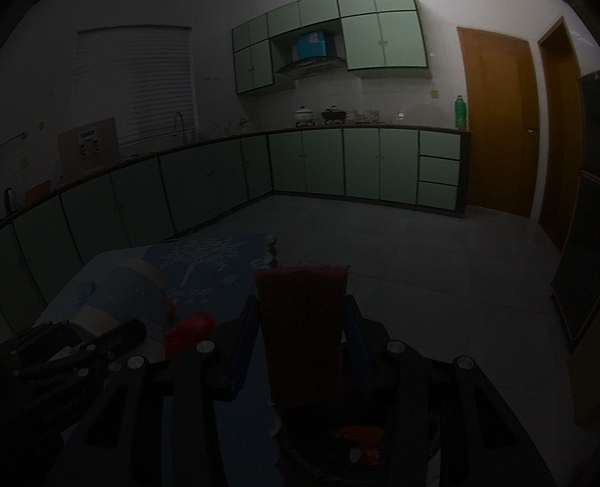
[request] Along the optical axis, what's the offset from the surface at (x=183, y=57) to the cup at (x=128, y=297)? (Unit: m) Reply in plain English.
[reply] -1.71 m.
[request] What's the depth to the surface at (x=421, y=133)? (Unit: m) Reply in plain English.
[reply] Around 1.68 m.
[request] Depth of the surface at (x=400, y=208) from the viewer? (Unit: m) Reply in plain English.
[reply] Maybe 2.08 m.
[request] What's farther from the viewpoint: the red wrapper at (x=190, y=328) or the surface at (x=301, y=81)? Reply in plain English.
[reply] The surface at (x=301, y=81) is the farther one.
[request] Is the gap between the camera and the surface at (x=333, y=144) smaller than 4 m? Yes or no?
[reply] yes
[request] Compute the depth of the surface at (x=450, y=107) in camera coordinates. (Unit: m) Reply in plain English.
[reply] Somewhere near 1.79 m.
